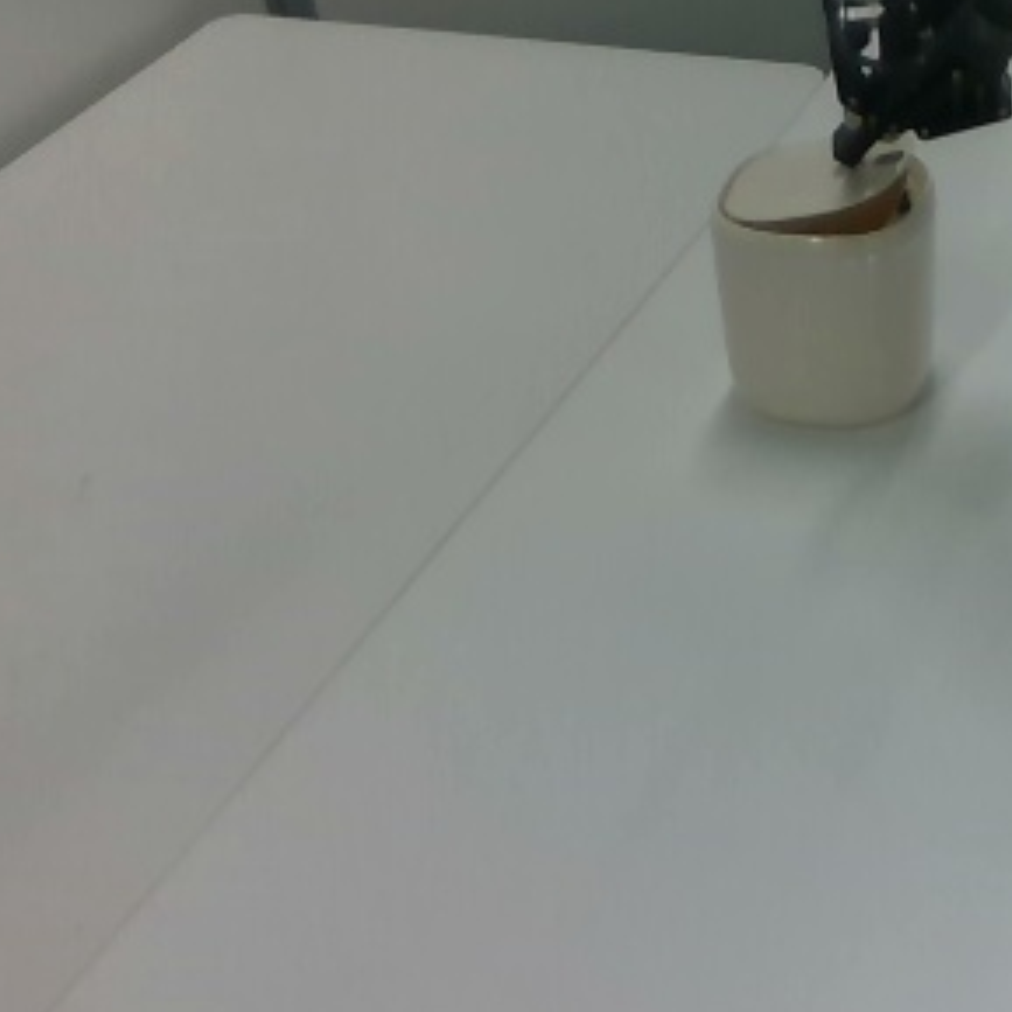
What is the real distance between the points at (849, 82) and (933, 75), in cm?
4.8
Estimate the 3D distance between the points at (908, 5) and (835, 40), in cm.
4.6
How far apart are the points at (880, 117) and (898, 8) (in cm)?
8.0
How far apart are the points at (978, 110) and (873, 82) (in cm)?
6.3
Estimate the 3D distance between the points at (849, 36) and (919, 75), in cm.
5.1
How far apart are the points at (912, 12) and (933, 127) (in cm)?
8.8
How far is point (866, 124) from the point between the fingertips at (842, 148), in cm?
3.7
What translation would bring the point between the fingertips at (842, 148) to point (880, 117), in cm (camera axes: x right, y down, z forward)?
2.1, -1.1, -4.0
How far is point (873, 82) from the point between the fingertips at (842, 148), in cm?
5.2
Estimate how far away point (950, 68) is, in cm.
119.5
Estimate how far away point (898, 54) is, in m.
1.19
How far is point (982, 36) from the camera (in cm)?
114.7
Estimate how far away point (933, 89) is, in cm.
120.8
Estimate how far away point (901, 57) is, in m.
1.19
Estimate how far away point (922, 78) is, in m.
1.21
